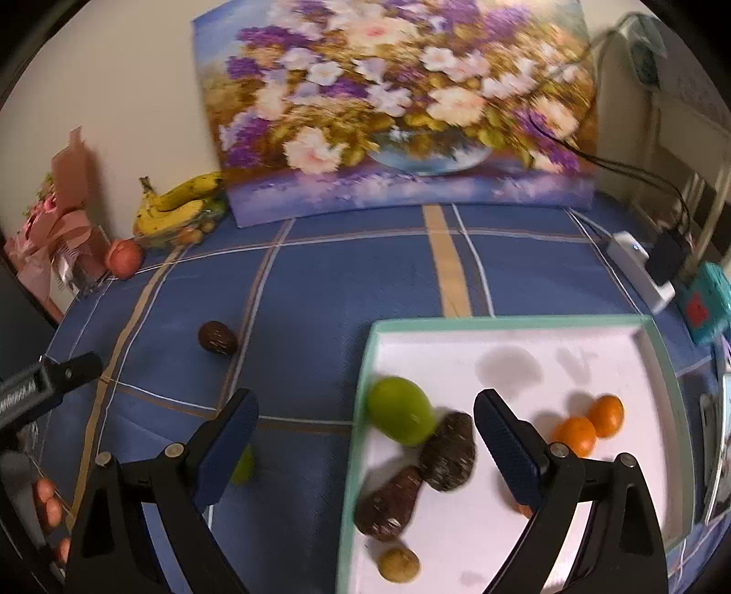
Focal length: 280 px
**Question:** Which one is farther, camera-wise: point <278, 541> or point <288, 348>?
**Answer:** point <288, 348>

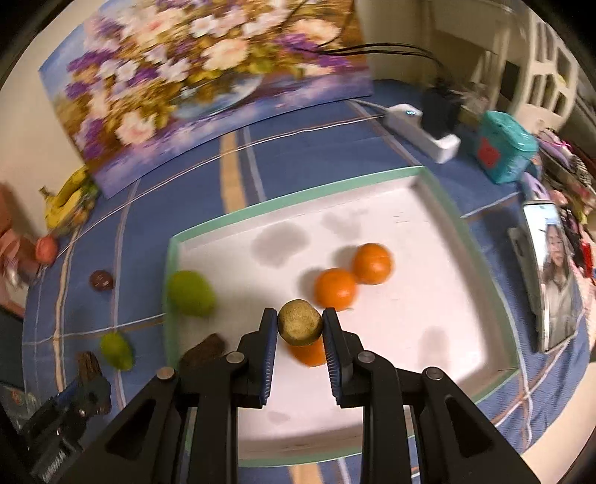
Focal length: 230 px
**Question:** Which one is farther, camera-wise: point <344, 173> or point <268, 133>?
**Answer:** point <268, 133>

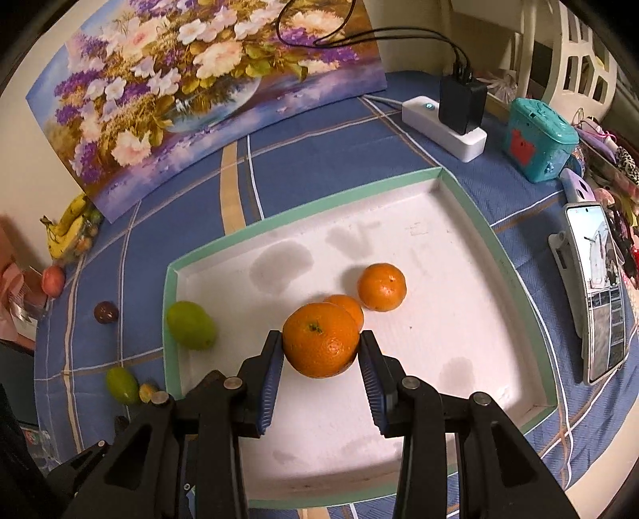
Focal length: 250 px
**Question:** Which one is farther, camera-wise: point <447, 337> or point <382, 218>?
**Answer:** point <382, 218>

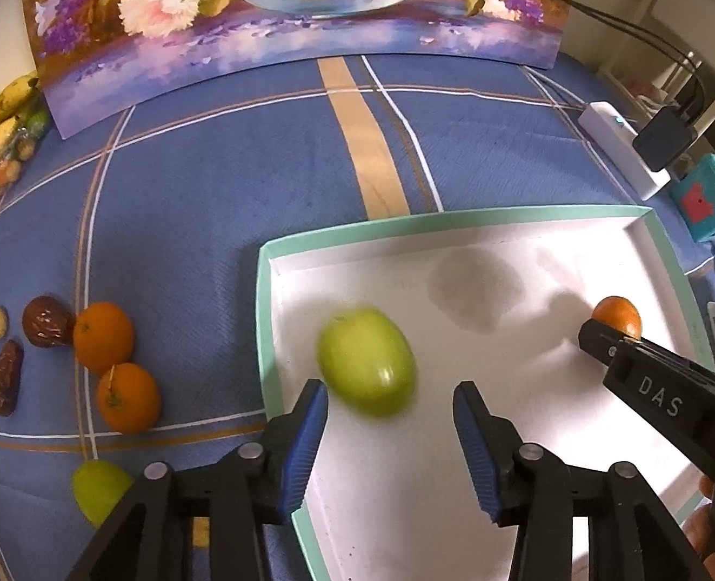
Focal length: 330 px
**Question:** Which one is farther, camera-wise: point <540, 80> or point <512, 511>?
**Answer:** point <540, 80>

